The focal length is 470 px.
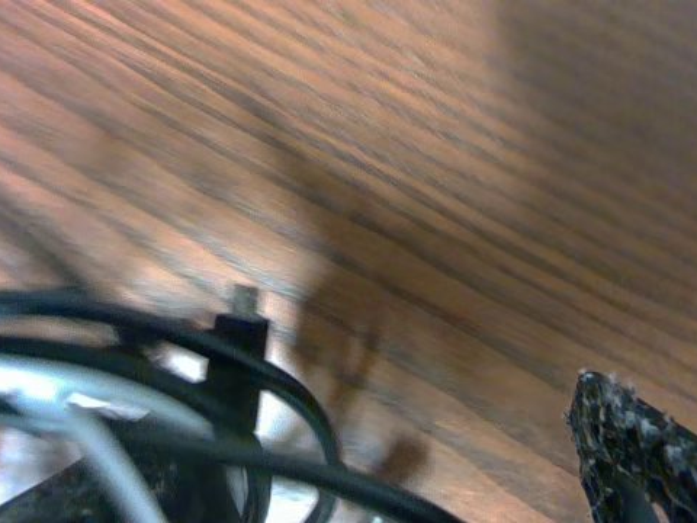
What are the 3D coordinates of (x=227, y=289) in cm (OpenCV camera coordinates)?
(-3.3, 0.8, 13.5)

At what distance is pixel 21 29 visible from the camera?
5.49 inches

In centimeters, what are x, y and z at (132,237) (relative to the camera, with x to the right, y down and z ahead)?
(-6.0, -0.7, 13.6)

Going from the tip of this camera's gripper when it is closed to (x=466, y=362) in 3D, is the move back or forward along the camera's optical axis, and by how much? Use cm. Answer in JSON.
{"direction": "forward", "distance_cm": 3.7}

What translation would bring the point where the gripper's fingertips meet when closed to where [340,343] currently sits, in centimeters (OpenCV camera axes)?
(-0.9, -1.1, 3.8)

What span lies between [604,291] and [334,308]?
0.254ft

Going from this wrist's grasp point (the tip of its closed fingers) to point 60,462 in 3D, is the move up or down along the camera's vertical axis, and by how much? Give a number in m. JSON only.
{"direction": "down", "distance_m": 0.021}

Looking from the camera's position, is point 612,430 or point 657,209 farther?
point 657,209

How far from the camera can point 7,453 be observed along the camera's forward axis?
0.136m

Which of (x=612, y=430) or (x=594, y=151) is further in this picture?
(x=594, y=151)

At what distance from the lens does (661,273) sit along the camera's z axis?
129mm

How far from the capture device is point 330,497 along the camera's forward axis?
130 mm

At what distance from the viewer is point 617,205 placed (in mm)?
130

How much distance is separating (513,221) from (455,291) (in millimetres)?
26

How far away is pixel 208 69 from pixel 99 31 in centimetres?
3.3

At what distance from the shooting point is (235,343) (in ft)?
0.435

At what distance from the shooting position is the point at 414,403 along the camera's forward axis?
0.132 meters

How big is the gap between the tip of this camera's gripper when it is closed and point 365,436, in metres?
0.040

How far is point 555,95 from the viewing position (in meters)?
0.132

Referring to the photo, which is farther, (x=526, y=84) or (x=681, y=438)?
(x=526, y=84)

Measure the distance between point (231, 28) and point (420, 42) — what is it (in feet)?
0.178

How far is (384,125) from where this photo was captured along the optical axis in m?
0.134

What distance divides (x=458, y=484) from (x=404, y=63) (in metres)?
0.121

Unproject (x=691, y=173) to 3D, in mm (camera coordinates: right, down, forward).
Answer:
(101, -26, 129)

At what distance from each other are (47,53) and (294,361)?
112 millimetres
